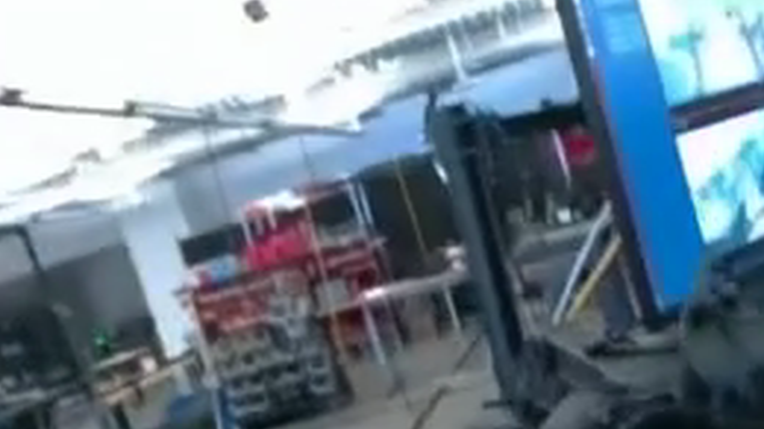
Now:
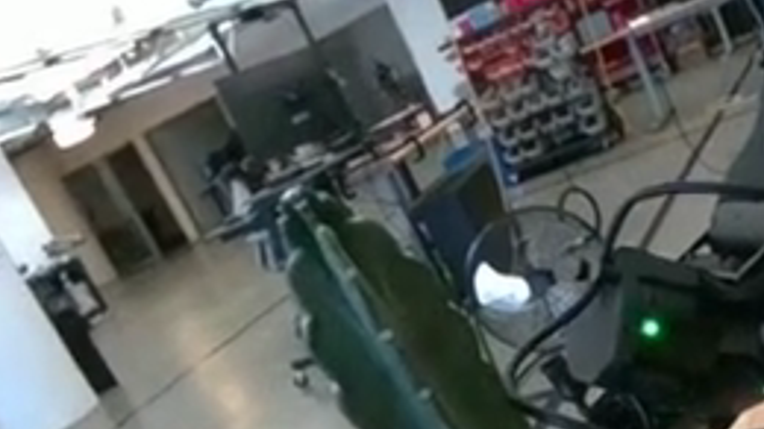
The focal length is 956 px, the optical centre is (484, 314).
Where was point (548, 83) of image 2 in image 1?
[281, 340]
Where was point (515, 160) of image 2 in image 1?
[240, 412]
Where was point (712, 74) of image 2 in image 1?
[440, 349]
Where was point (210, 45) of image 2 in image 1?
out of view
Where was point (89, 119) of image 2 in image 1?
out of view
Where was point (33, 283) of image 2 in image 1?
out of view
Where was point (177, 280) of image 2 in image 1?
out of view
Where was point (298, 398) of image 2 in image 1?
out of view
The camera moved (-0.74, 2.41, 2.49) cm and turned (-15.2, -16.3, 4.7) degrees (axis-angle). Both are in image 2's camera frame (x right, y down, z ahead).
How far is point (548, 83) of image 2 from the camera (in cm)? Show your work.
Match in image 1: (281, 340)
Lens distortion: small
Without the rotation = (281, 340) rotated by (15.2, 16.3, -4.7) degrees = (548, 88)
Shift in y = 88 - 83 = 5 px, too small to triangulate
Depth ~ 554.0 cm
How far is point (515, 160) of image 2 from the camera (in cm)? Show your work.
Match in image 1: (240, 412)
Lens distortion: small
Without the rotation = (240, 412) rotated by (15.2, 16.3, -4.7) degrees = (516, 164)
Shift in y = 164 - 160 = 4 px, too small to triangulate
Depth ~ 564.5 cm
